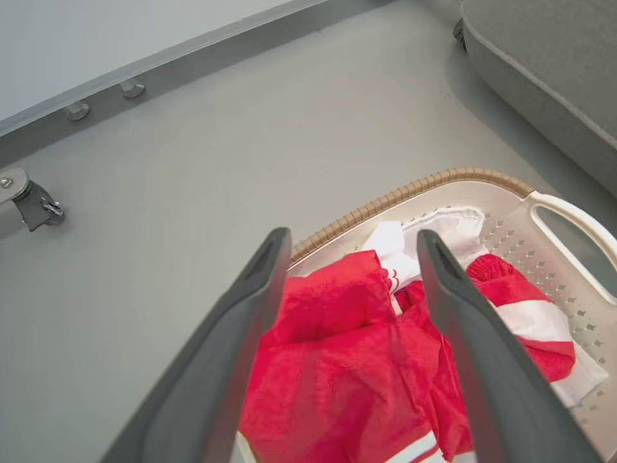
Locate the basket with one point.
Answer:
[581,237]

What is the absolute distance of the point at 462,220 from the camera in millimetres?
290

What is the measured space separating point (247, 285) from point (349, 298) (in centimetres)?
13.0

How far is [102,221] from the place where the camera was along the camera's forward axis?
0.46 m

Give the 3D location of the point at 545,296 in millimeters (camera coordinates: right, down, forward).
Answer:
(198, 55, 242)

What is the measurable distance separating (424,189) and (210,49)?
51.6 centimetres

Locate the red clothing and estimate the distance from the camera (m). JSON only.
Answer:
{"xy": [345, 361], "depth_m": 0.202}

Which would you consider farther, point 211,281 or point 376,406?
point 211,281

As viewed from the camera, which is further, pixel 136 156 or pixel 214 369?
pixel 136 156

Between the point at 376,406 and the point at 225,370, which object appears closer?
the point at 225,370

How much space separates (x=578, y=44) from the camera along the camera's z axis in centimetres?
26.7

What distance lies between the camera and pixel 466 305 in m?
0.07

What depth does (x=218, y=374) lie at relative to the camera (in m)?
0.07

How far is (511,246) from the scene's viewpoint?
0.28 m

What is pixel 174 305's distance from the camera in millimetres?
398

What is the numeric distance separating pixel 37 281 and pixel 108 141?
0.23 meters

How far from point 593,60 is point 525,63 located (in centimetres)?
7.7

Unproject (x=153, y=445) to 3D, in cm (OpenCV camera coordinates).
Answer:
(-2.5, 3.5, 5.4)

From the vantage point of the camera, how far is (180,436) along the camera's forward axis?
0.06 metres
